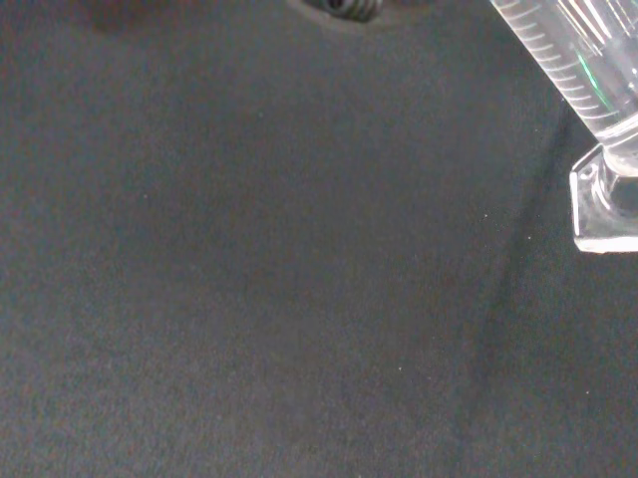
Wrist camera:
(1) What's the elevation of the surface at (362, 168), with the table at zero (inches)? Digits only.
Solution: 0.0
